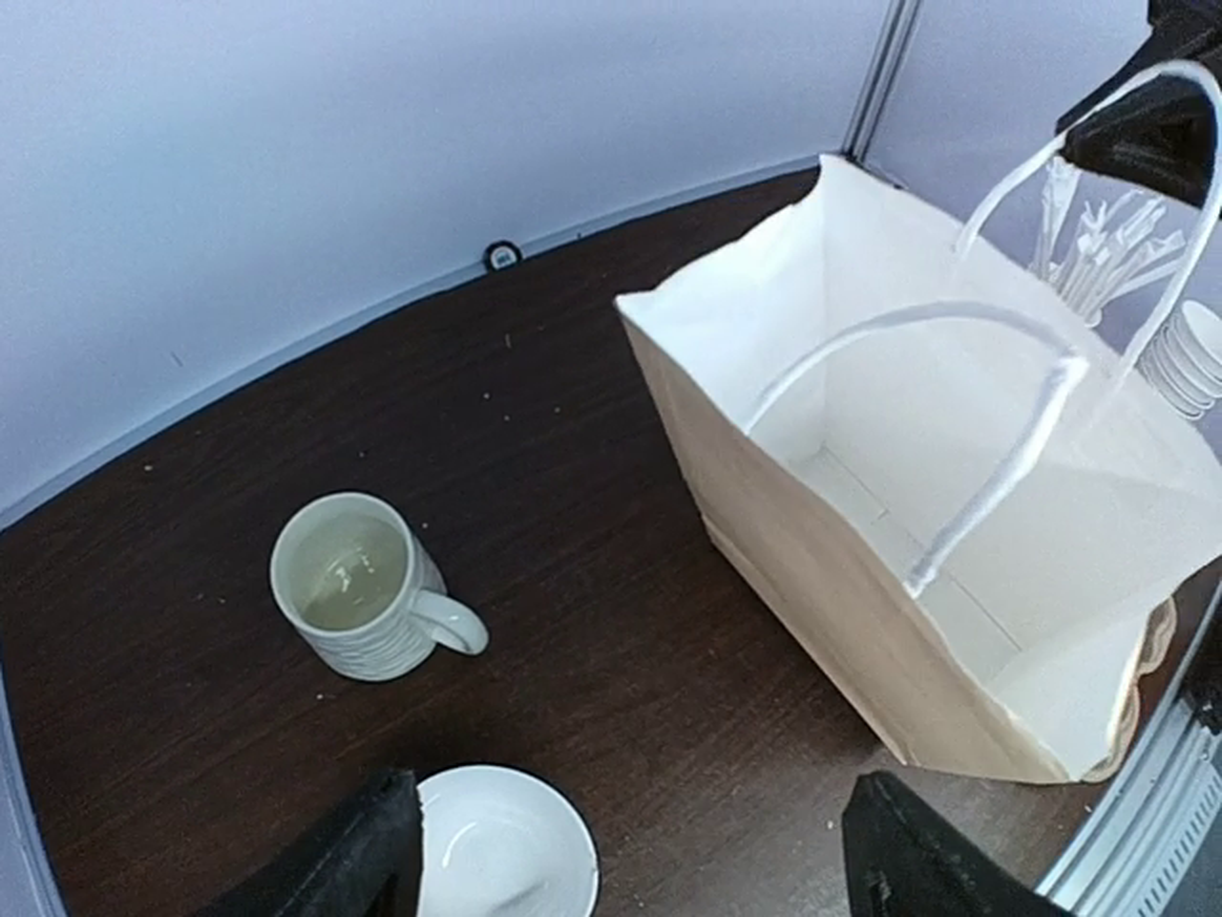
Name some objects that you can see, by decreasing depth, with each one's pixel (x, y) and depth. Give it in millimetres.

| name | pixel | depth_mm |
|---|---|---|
| white mug | [348, 572] | 398 |
| white plate | [499, 841] | 334 |

